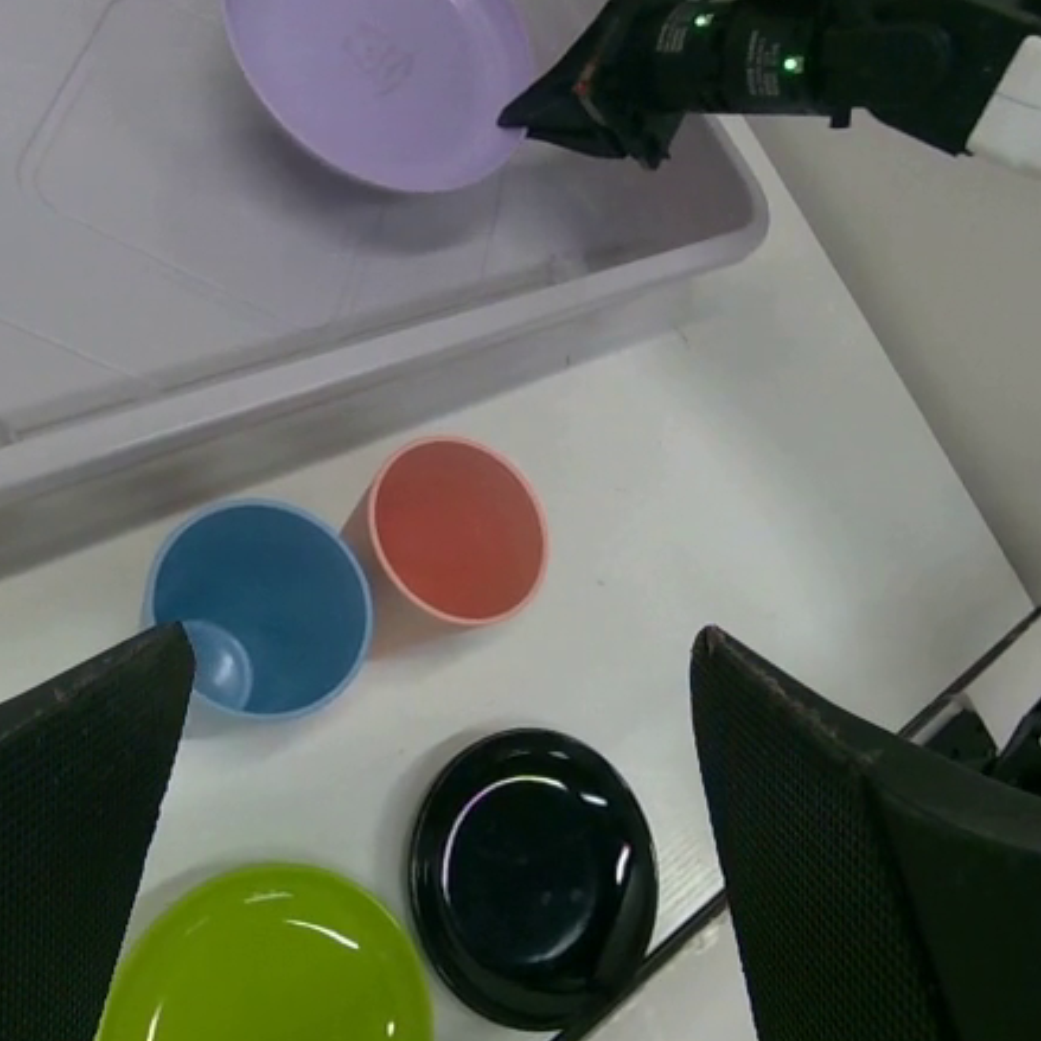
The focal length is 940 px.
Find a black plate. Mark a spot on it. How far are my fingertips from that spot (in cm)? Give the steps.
Where the fingertips would meet: pixel (433, 639), depth ≈ 14.9 cm
Black plate: pixel (532, 859), depth ≈ 49.8 cm
Forward = object depth - fingertip depth = 49.8 - 14.9 = 34.9 cm
Right of the fingertips ≈ 3.8 cm
Down from the fingertips ≈ 15.7 cm
Straight-line distance = √(forward² + right² + down²) = √(34.9² + 3.8² + 15.7²) = 38.5 cm
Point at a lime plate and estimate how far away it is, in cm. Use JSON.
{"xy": [278, 978], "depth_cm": 41.9}
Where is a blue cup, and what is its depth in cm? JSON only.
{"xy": [269, 596], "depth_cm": 42.1}
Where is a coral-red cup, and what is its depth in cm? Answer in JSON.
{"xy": [442, 532], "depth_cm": 46.3}
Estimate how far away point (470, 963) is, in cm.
45.5
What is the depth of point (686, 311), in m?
0.725
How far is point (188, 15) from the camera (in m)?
0.589
